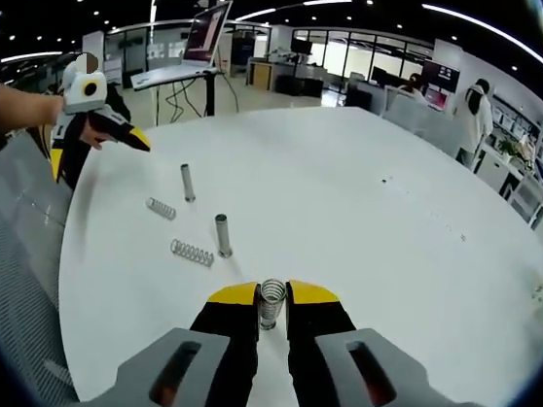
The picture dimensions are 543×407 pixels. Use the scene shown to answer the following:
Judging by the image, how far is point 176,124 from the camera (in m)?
0.526

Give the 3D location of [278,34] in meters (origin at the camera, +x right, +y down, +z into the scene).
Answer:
(0.254, -4.898, 4.499)

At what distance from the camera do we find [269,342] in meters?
0.153

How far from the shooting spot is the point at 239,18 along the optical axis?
4132mm

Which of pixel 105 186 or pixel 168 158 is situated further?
pixel 168 158

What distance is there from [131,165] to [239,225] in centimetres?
27.8

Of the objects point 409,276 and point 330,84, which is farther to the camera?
point 330,84

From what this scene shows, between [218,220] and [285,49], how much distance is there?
252.52 inches

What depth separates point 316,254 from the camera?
0.776 ft

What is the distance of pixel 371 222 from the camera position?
0.939 feet

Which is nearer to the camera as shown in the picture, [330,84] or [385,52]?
[385,52]

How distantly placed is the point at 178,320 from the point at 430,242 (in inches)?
14.38

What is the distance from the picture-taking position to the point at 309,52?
3950mm

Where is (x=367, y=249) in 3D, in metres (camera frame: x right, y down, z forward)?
(0.126, 0.061, 0.247)

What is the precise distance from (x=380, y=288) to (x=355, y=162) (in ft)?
1.011

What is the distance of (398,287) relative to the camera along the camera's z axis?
202mm

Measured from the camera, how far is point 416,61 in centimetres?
322.4

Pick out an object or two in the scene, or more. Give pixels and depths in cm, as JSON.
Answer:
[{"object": "spring", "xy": [271, 305], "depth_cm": 11.6}]
